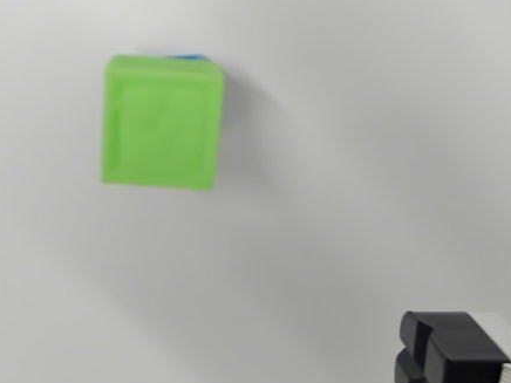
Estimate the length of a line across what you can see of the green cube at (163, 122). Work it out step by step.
Physical size ~ 5.3 cm
Endpoints: (105, 120), (220, 125)
Size in the image = sqrt((220 - 105)**2 + (125 - 120)**2) = 115 px
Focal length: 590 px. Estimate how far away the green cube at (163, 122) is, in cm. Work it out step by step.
Depth = focal length * physical size / size in the image = 590 * 5.3 / 115 = 27.2 cm
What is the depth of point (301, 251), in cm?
40.4
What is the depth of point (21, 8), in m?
0.360
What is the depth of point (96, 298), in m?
0.415
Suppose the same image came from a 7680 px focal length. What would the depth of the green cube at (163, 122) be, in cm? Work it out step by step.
Depth = focal length * physical size / size in the image = 7680 * 5.3 / 115 = 353.9 cm
